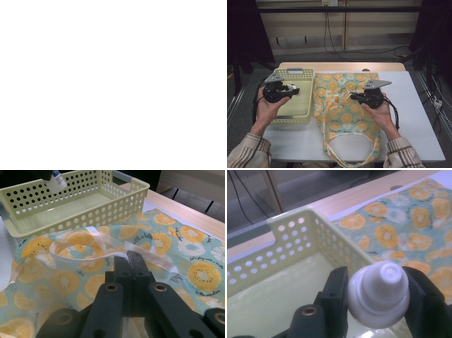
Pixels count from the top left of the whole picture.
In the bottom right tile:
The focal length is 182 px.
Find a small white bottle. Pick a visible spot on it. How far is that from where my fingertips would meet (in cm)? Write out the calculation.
Where the fingertips would meet: at (373, 282), depth ≈ 11.4 cm
Small white bottle: at (379, 295), depth ≈ 7.8 cm
Forward = object depth - fingertip depth = 7.8 - 11.4 = -3.6 cm
Right of the fingertips ≈ 0.0 cm
Down from the fingertips ≈ 0.3 cm
Total distance = √(forward² + right² + down²) = √((-3.6)² + 0.0² + 0.3²) = 3.6 cm
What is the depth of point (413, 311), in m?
0.083
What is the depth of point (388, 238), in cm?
32.0
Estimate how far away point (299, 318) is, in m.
0.066
